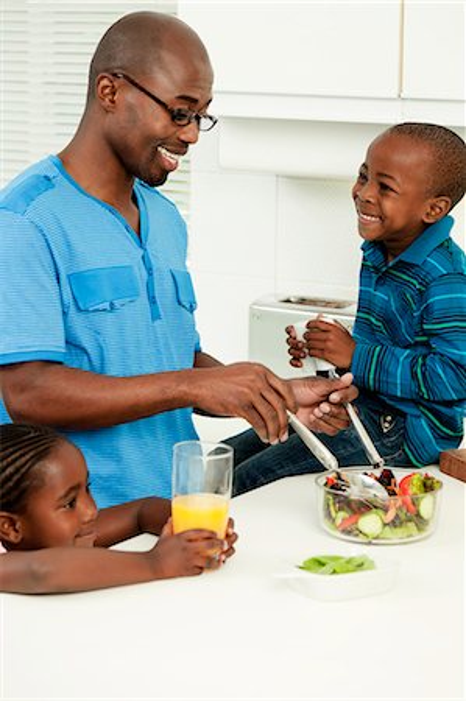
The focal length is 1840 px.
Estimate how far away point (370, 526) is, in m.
2.538
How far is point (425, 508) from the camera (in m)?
2.549
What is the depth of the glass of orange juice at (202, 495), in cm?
244.6
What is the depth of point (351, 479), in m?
2.628
